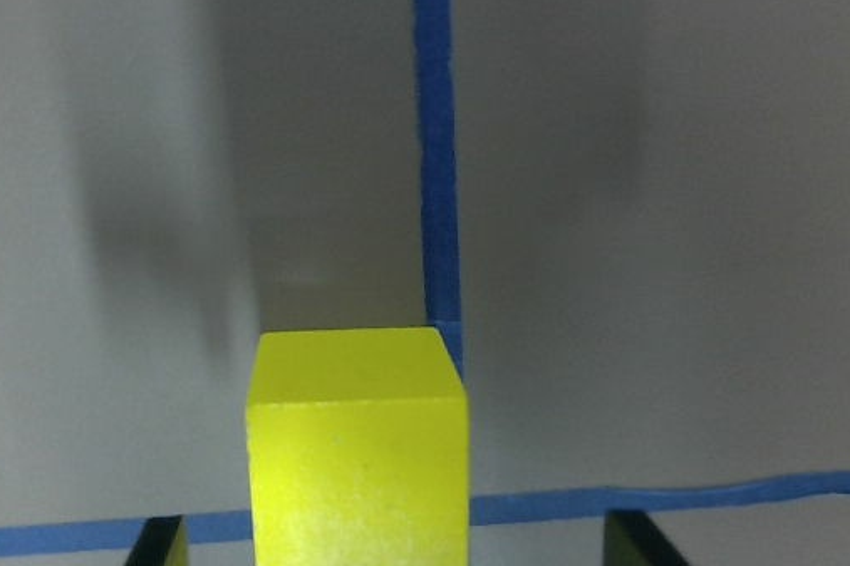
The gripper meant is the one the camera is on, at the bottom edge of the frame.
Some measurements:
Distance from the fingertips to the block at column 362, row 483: 1.8 cm.
